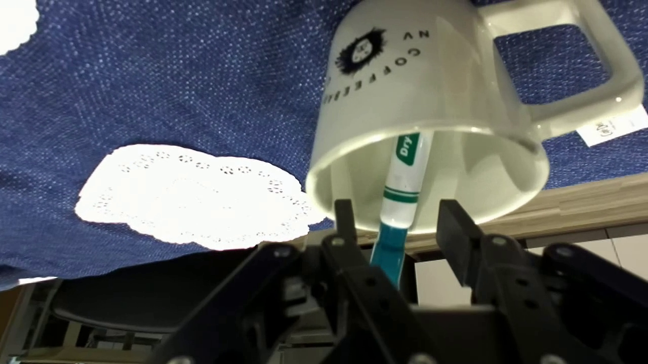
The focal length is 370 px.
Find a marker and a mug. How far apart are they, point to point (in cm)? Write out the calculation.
Marker: pixel (410, 155), depth: about 17.3 cm
Mug: pixel (419, 79), depth: about 12.7 cm
Difference across the image: about 2.4 cm
Depth difference = 17.3 - 12.7 = 4.6 cm
Straight-line distance = sqrt(difference across the image^2 + depth difference^2) = sqrt(2.4^2 + 4.6^2) = 5.2 cm
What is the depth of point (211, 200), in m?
0.364
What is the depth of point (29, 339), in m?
3.117
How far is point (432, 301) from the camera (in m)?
2.723
